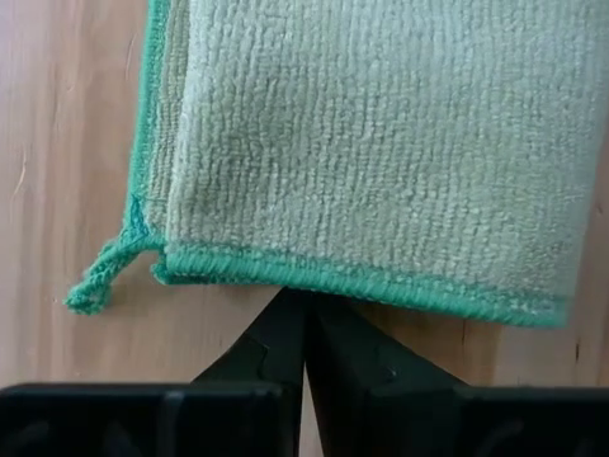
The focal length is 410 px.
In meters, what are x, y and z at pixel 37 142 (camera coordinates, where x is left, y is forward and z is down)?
(0.062, 0.090, -0.020)

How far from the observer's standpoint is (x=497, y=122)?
0.080 m

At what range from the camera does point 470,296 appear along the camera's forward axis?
0.080 metres

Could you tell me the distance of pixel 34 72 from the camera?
3.50 inches

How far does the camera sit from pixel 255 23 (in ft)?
0.247

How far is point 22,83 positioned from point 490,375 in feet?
0.417

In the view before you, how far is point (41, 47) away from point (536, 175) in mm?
108

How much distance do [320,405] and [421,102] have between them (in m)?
0.064

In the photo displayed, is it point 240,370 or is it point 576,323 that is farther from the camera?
point 576,323

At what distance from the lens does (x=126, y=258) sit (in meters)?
0.089

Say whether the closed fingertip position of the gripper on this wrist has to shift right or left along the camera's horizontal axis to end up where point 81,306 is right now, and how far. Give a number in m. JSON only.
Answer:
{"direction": "left", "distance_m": 0.054}

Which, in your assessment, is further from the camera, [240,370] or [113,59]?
[113,59]

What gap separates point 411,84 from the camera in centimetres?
7.9

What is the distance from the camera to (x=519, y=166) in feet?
0.265

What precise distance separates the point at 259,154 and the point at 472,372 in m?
0.070

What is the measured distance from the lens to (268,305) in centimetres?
8.9

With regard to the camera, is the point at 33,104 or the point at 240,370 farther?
the point at 33,104

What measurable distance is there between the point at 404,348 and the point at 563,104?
0.183ft

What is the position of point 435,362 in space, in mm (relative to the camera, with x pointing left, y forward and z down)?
(-30, 98, 31)

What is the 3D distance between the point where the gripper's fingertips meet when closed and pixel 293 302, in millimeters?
21

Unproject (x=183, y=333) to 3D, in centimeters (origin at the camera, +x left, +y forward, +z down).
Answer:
(2.8, 9.4, 2.4)

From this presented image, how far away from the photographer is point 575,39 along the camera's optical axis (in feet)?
0.269

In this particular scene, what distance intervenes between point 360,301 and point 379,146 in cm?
3.7

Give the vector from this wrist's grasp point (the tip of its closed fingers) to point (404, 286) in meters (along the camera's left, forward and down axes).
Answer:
(-0.017, -0.029, -0.009)

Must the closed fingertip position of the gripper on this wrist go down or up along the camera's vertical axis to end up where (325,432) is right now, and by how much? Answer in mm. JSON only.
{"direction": "down", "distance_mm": 20}
